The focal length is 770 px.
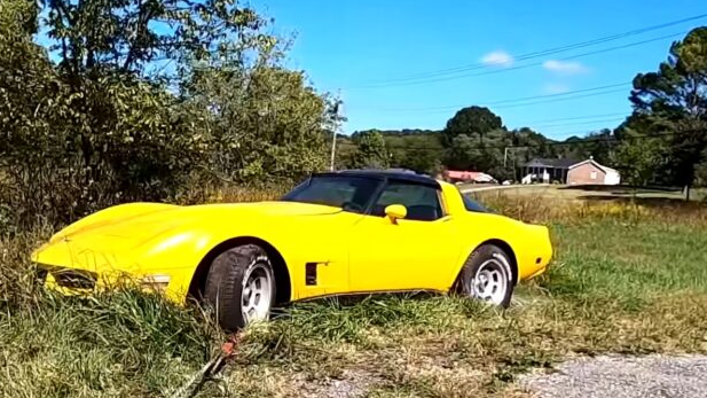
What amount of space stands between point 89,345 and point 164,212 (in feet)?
5.34

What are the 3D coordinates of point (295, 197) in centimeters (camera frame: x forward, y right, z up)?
(642, -49, 1)

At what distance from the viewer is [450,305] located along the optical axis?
6.03 metres

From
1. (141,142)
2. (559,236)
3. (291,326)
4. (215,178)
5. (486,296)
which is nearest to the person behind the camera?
(291,326)

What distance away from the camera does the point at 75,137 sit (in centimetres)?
794

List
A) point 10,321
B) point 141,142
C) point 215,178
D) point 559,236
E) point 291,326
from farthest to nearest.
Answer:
point 559,236 → point 215,178 → point 141,142 → point 291,326 → point 10,321

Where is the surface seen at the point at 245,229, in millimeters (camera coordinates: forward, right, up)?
(5050, -714, -206)

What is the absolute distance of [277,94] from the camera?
77.5 feet

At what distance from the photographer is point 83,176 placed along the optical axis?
8068mm

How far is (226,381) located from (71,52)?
511cm

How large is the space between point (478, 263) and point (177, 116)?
3.74 metres

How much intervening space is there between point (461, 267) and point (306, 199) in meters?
1.42

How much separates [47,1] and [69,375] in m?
5.35

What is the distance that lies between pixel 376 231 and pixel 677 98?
6027 cm

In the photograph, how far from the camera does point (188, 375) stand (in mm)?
3981

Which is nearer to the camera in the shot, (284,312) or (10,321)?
(10,321)

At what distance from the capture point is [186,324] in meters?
4.46

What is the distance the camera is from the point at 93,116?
25.6 feet

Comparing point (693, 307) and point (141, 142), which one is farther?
point (141, 142)

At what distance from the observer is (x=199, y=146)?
28.2 ft

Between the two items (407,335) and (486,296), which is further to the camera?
(486,296)

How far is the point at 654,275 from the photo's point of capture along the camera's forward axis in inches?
364

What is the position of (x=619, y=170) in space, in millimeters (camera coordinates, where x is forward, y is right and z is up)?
(61822, 20944, 2233)
